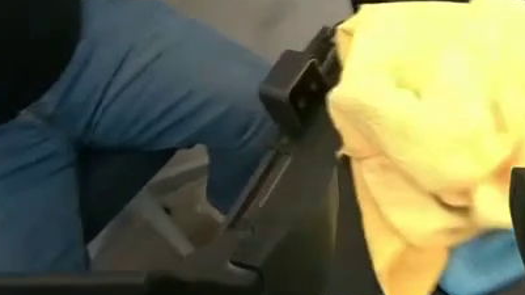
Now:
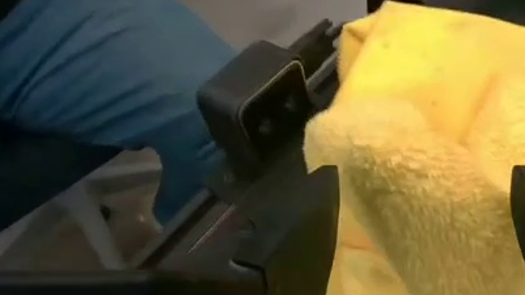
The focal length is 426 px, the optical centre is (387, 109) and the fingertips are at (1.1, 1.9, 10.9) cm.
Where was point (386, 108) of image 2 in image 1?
[372, 77]
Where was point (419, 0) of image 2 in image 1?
out of view
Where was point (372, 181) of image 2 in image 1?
[368, 118]
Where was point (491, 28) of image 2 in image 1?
[438, 9]
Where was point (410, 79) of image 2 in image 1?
[386, 55]
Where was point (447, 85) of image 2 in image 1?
[409, 57]
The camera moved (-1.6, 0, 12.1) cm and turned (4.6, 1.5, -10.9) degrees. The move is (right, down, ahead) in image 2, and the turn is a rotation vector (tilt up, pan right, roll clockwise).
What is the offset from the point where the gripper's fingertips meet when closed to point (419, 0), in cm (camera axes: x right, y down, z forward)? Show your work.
Same point in image 1: out of view, so can't triangulate
Estimated depth ≈ 30.7 cm
Right of the camera = (x - centre x) * depth / focal length = (419 - 387) * 30.7 / 426 = 2.3 cm
Down from the camera = (y - centre y) * depth / focal length = (0 - 109) * 30.7 / 426 = -7.9 cm
From the fingertips = (right, down, depth) - fingertips = (2.3, -7.9, 30.7) - (1.1, 1.9, 10.9) = (1.2, -9.8, 19.8) cm
Between the fingers? no
